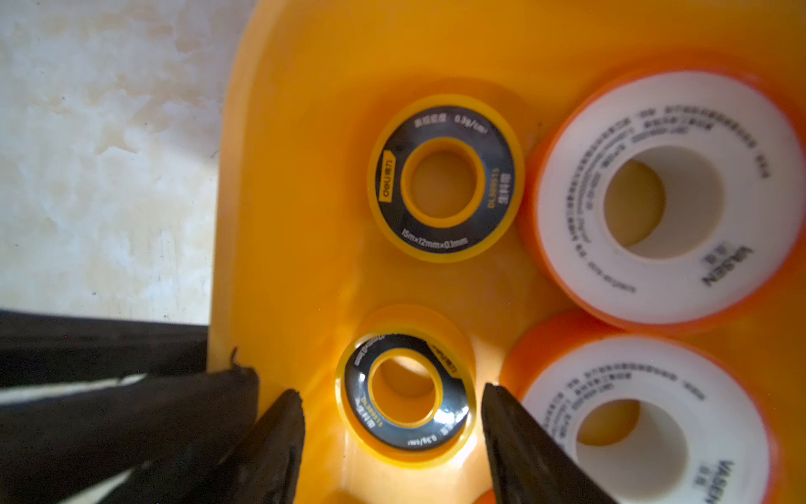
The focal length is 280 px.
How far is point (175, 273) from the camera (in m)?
0.15
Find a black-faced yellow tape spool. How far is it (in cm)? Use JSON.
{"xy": [451, 123], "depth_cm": 10.3}
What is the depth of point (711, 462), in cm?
8.9
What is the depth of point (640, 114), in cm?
8.7
